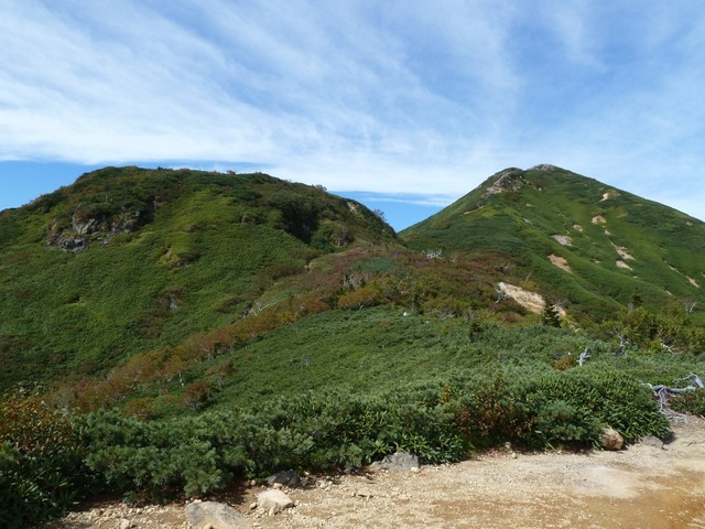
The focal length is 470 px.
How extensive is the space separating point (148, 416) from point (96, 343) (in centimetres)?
2622

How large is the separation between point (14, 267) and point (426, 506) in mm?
71489

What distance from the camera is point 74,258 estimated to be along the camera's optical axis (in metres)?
63.1

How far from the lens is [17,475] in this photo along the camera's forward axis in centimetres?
517

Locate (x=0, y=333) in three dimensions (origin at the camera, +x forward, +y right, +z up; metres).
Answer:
(48.19, -36.25, -7.09)

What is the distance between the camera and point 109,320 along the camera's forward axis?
51.2 metres

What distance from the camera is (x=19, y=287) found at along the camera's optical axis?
185 feet

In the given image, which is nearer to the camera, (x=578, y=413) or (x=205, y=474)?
(x=205, y=474)

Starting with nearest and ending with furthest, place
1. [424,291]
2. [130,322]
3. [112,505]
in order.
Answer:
[112,505], [424,291], [130,322]

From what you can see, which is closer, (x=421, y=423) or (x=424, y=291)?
(x=421, y=423)

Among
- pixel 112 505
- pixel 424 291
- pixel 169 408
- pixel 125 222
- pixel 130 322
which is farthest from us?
pixel 125 222

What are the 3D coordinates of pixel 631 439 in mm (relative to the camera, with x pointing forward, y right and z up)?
(9102, 5432, -3397)

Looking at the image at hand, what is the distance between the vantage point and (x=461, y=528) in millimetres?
5496

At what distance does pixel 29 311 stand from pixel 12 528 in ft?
189

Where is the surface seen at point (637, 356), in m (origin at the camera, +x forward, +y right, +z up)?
(15.95, 9.70, -3.13)

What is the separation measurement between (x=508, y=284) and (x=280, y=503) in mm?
58494

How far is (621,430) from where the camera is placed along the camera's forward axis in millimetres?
9203

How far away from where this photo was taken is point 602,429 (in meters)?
8.81

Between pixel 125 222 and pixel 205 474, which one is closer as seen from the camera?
pixel 205 474

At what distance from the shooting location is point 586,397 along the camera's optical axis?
9.36 m

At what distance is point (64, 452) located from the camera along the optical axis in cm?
591

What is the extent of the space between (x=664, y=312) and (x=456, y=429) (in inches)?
3189

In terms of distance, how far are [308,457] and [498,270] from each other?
73.0 meters
